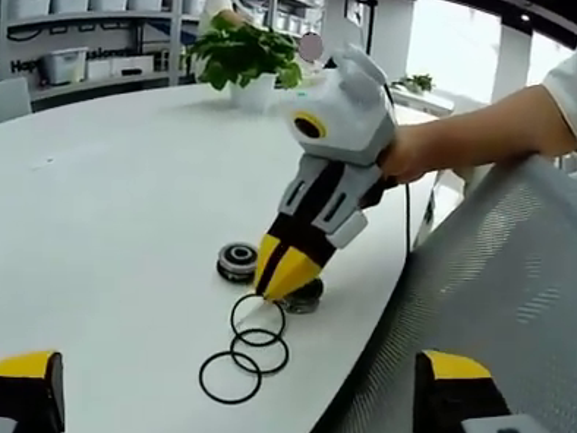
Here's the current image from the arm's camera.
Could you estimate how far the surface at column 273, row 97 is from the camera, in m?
It's roughly 1.218 metres from the lens.
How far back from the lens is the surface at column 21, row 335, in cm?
Its depth is about 16.8 centimetres.
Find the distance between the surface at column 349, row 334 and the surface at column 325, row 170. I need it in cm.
Roughly 14.1 centimetres.
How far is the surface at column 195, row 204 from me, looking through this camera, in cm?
Looks like 39.0 centimetres.
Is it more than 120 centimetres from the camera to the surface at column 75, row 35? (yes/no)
yes
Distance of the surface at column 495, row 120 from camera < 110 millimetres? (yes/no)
no
